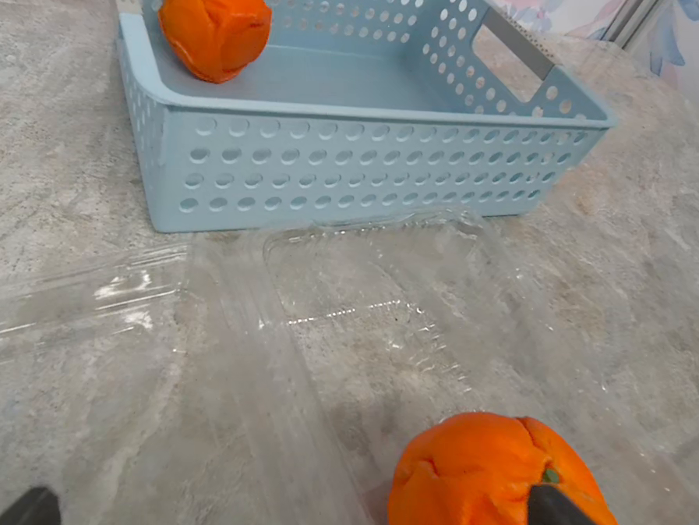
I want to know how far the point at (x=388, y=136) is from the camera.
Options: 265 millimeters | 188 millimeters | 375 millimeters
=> 265 millimeters
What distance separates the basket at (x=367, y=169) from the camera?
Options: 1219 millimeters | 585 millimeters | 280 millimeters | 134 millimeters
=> 280 millimeters
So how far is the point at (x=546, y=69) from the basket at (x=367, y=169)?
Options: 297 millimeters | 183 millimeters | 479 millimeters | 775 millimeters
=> 183 millimeters
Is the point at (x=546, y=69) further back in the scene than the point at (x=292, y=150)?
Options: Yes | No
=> Yes
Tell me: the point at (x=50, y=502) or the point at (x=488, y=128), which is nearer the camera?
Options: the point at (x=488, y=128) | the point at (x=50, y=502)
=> the point at (x=50, y=502)
